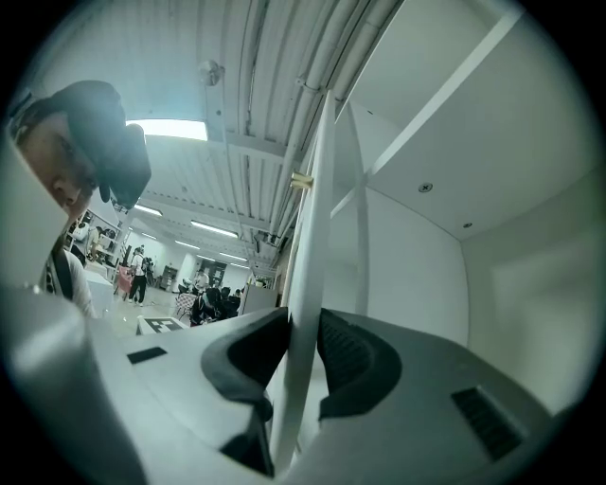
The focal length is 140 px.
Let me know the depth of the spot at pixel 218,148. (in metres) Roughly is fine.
1.24 m
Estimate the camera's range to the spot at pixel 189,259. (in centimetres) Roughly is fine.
392 cm
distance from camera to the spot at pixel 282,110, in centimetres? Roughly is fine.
103 cm
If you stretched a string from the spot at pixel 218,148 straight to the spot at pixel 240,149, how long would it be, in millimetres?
273 mm
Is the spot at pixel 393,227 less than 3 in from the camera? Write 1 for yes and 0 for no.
0
